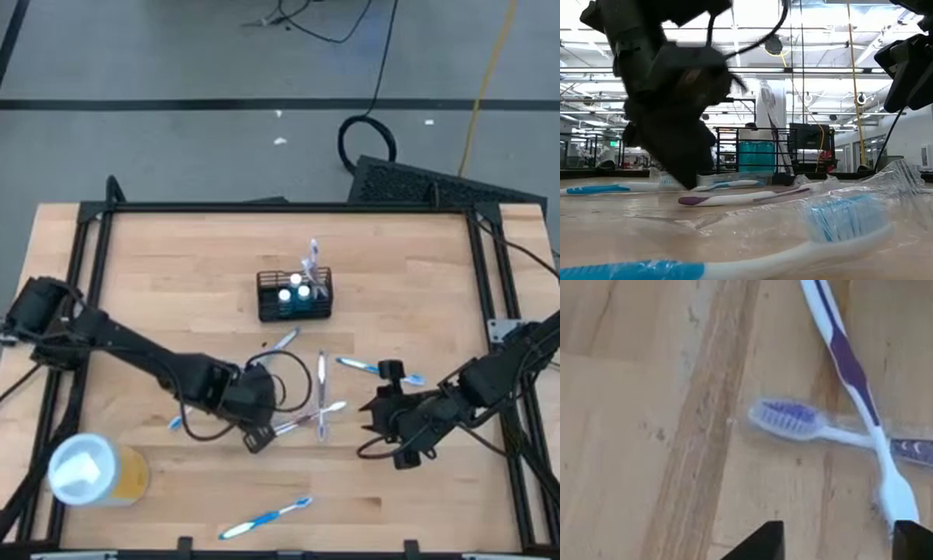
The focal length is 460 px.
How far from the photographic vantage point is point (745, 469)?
0.671 feet

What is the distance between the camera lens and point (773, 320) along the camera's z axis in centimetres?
24.1

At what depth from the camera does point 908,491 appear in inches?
7.84

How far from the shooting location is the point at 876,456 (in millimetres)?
208

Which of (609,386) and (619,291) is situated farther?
(619,291)

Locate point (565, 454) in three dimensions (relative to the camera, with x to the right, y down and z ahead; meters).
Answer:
(-0.077, 0.016, 0.207)

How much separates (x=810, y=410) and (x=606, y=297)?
11.8 cm

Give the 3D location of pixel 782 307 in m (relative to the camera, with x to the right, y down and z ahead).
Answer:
(0.019, -0.058, 0.245)

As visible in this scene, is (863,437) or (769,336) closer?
(863,437)

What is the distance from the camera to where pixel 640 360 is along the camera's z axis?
22.9cm

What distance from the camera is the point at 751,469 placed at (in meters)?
0.204

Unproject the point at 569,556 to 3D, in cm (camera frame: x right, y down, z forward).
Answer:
(-7.0, 5.5, 18.7)

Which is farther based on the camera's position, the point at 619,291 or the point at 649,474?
the point at 619,291

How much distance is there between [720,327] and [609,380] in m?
0.060

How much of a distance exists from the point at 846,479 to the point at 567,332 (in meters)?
0.150

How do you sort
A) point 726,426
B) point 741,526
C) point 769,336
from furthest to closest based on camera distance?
point 769,336
point 726,426
point 741,526

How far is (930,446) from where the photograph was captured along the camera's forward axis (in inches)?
8.27

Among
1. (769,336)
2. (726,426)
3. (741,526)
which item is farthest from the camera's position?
(769,336)

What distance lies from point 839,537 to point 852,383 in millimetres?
77

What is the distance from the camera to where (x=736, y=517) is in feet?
0.638

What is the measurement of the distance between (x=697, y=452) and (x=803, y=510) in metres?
0.053

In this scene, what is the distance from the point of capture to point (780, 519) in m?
0.194

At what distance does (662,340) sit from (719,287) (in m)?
0.044
